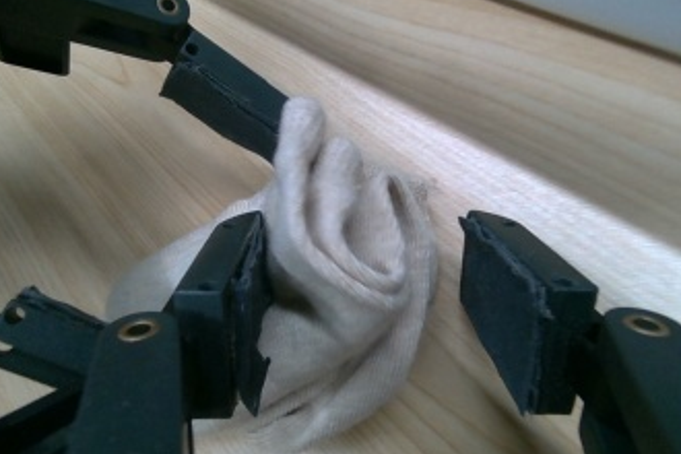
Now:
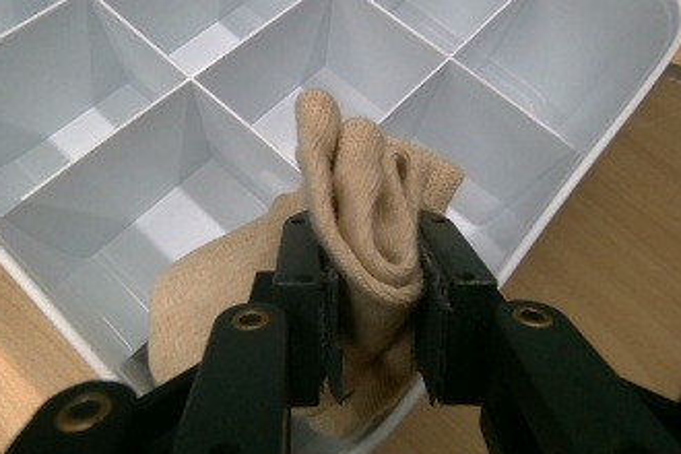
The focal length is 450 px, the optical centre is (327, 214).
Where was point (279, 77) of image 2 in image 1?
out of view
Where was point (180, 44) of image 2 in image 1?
out of view
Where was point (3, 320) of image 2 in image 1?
[429, 96]
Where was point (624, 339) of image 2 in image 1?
out of view
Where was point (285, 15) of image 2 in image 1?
out of view
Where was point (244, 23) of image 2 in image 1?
out of view
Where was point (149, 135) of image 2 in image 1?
out of view
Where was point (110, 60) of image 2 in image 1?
out of view
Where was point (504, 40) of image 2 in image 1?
out of view
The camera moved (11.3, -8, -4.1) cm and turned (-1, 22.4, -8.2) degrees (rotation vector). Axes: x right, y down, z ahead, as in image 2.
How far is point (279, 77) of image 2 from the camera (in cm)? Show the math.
Same point in image 1: out of view, so can't triangulate
Estimated depth ≈ 21.1 cm
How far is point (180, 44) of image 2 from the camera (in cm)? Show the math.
Same point in image 1: out of view, so can't triangulate
Estimated depth ≈ 23.6 cm
